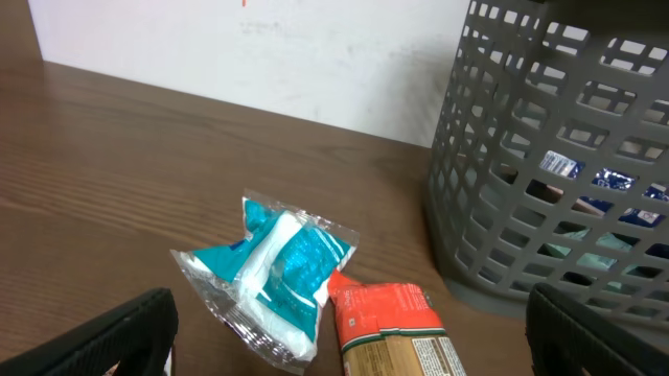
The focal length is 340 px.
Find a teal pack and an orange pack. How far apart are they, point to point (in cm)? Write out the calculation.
Teal pack: at (282, 265), depth: about 25.4 cm
Orange pack: at (392, 324), depth: about 24.3 cm
Difference across the image: about 9.0 cm
Depth difference = 25.4 - 24.3 = 1.1 cm
Total distance = sqrt(difference across the image^2 + depth difference^2) = sqrt(9.0^2 + 1.1^2) = 9.1 cm
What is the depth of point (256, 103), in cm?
60.2
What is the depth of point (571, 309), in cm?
7.1
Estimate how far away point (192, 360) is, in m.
0.23
